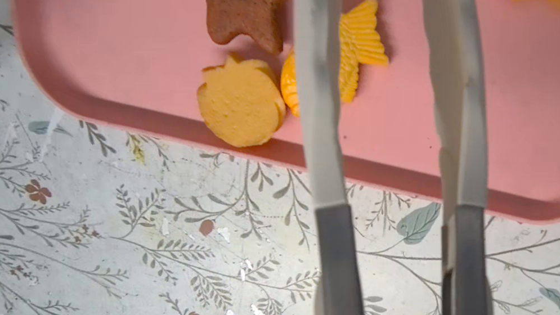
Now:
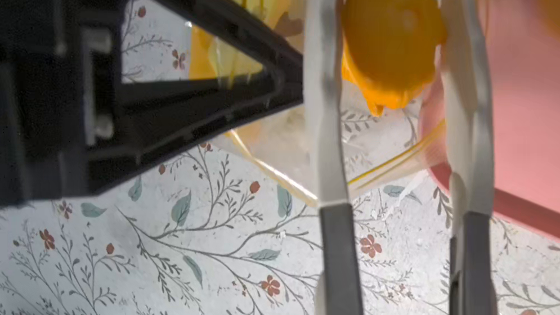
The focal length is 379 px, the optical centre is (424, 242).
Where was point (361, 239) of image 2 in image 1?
[26, 187]
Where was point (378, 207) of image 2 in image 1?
[30, 148]
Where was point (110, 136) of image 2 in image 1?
out of view
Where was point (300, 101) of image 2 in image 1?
out of view
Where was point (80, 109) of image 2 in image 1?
out of view
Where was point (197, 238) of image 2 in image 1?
out of view
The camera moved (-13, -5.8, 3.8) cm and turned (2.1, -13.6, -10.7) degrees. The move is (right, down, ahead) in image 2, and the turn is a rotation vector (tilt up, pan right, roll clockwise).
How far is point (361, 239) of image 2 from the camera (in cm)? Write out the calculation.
Same point in image 1: (26, 187)
Lens distortion: small
Without the rotation = (26, 187) rotated by (-2.1, 13.6, 10.7) degrees = (193, 157)
Shift in x = 193 - 361 = -168 px
Pixels from centre = 193 - 424 = -231 px
Depth = (focal length * move right - pixels from centre * move ahead) / shift = (379 * (-13) - (-231) * 3.8) / (-168) = (-4927 - (-877.8)) / (-168) = -4049.2 / (-168) = 24.1 cm
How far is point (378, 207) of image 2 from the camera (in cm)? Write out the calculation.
Same point in image 1: (30, 148)
Lens distortion: small, but non-square pixels can throw off triangulation
Depth ≈ 22.9 cm
